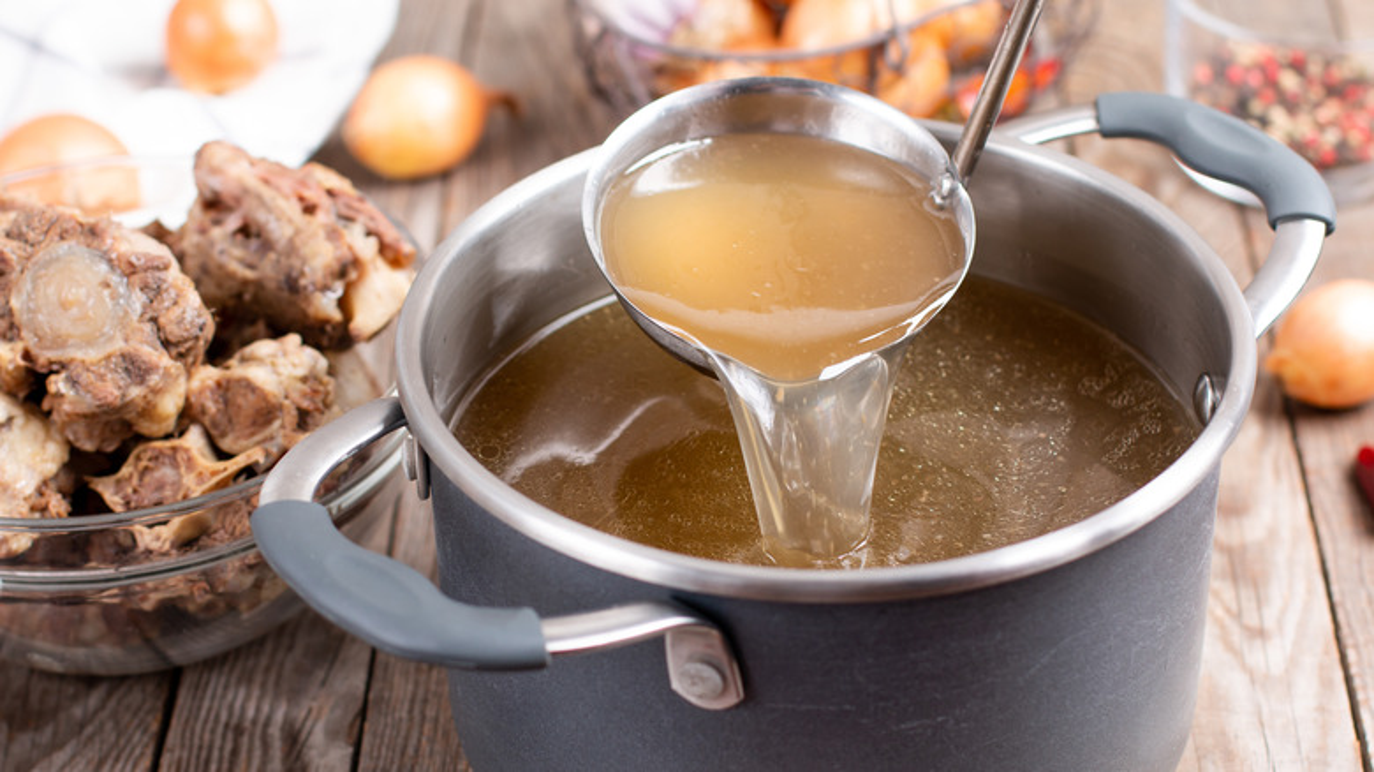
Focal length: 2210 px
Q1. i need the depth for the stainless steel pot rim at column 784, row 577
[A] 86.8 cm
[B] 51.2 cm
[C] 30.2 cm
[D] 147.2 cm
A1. [B] 51.2 cm

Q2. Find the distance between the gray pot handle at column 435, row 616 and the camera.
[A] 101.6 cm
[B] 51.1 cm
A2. [B] 51.1 cm

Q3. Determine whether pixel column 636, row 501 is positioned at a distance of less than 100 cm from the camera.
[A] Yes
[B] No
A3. [A] Yes

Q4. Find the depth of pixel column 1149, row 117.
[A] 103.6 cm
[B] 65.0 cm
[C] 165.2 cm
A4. [B] 65.0 cm

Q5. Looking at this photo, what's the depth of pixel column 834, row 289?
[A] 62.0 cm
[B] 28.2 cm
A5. [A] 62.0 cm

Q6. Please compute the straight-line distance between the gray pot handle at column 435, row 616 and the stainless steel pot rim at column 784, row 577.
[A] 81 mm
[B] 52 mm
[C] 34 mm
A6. [A] 81 mm

